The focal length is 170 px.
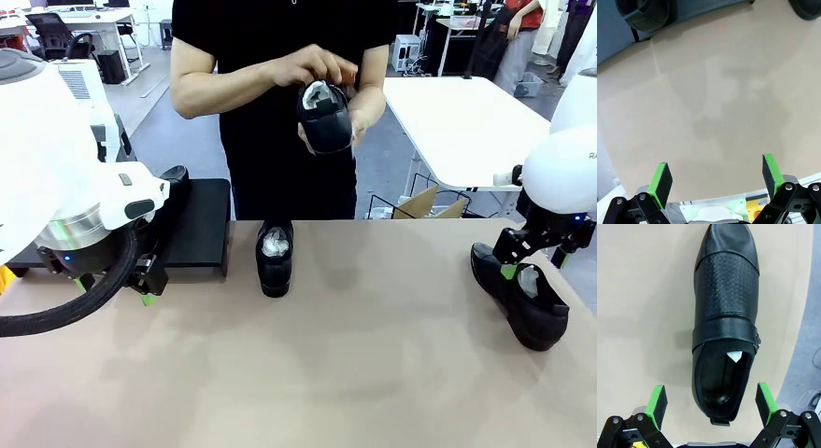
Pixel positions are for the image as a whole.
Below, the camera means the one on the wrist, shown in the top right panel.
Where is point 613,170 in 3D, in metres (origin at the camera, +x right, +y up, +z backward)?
(-1.080, -0.644, -1.607)

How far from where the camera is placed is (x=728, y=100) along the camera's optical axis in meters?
0.323

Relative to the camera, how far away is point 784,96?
0.987ft

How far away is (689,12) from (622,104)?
0.258m

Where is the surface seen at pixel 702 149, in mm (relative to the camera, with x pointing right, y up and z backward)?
(-14, -80, -351)

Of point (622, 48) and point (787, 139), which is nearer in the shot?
point (622, 48)

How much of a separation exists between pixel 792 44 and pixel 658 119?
1.045 feet

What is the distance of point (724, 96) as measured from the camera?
1.061ft

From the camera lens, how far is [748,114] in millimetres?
320

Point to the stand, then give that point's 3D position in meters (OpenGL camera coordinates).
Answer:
(597, 42), at (-0.234, 0.146, -0.278)

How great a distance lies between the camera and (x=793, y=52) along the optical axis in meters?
0.283

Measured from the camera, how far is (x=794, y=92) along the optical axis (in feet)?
0.970

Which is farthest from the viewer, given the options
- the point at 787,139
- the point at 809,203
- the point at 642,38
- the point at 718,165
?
the point at 718,165

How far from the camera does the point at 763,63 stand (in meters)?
0.298

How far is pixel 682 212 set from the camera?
55.0cm

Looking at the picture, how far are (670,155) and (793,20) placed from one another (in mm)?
389

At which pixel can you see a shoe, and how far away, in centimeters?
(810, 7), 21.1 centimeters

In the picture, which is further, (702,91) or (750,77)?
(702,91)

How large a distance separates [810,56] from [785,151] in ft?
0.657
